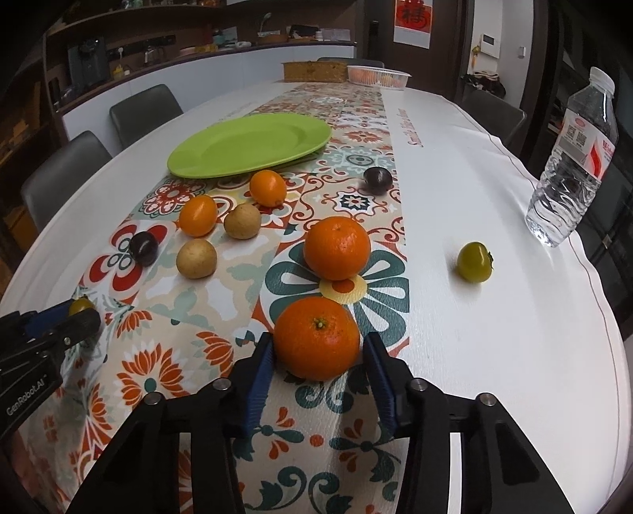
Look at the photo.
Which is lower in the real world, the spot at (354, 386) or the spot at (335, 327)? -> The spot at (354, 386) is lower.
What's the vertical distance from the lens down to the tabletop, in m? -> The camera is at 0.126 metres.
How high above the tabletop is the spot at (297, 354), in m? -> Its height is 0.025 metres.
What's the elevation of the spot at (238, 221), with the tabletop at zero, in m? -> It's 0.020 metres up.
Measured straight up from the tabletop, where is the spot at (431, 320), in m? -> It's 0.000 metres up.
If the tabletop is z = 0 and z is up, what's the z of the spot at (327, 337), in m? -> It's 0.030 metres up.
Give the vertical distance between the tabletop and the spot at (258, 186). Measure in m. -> It's 0.022 metres up.
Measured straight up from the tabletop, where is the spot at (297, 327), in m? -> It's 0.030 metres up.
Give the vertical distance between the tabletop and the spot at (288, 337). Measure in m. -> It's 0.027 metres up.
